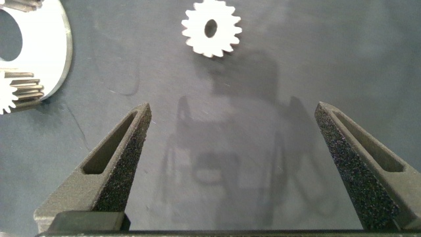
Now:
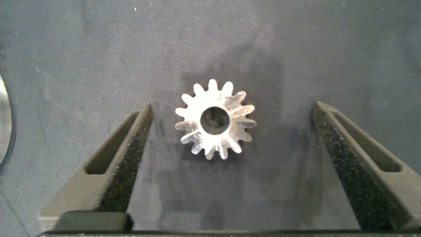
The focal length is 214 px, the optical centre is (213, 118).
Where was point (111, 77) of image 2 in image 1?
[141, 10]
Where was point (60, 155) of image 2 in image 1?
[105, 71]
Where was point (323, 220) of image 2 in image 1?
[294, 115]
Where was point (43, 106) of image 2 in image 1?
[94, 34]
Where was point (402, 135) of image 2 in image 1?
[349, 45]
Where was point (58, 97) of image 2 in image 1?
[104, 27]
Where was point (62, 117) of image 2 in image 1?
[107, 42]
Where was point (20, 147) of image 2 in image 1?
[78, 67]
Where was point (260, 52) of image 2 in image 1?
out of view
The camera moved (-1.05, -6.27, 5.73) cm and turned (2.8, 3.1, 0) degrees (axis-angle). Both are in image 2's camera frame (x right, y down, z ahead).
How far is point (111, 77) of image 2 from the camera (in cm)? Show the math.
In image 1: (141, 10)
Lens distortion: small
With the camera's turn undone = (141, 10) rotated by (-2.8, -3.1, 0) degrees = (130, 21)
Shift in y = 21 − 77 = -56 px
Pixels from centre = 21 − 118 = -97 px
Depth = (focal length × move down − pixels from centre × move ahead) / shift = (214 × (-6.27) − (-97) × 5.73) / (-56) = (-1341.78 − (-555.81)) / (-56) = -785.97 / (-56) = 14.0 cm
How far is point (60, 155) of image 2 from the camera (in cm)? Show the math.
In image 1: (105, 71)
Lens distortion: small
With the camera's turn undone = (105, 71) rotated by (-2.8, -3.1, 0) degrees = (91, 81)
Shift in y = 81 − 155 = -74 px
Pixels from centre = 81 − 118 = -37 px
Depth = (focal length × move down − pixels from centre × move ahead) / shift = (214 × (-6.27) − (-37) × 5.73) / (-74) = (-1341.78 − (-212.01)) / (-74) = -1129.77 / (-74) = 15.3 cm
